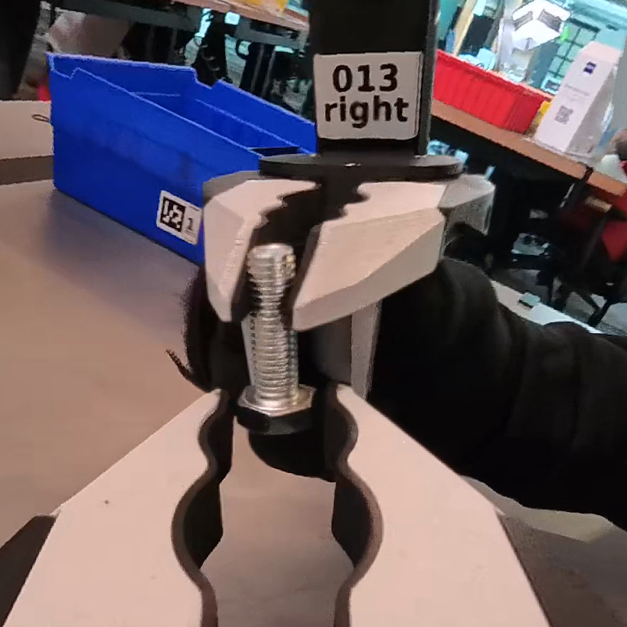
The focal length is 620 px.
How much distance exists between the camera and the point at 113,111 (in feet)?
1.72

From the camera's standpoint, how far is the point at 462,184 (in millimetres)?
212

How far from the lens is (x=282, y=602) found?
0.25 m

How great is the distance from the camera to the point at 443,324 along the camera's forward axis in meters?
0.26

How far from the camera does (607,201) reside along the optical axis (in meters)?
1.84

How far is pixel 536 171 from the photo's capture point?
183.0 cm

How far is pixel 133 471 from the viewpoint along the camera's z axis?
99 millimetres

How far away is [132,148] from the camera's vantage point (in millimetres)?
528

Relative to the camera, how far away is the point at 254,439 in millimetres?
245
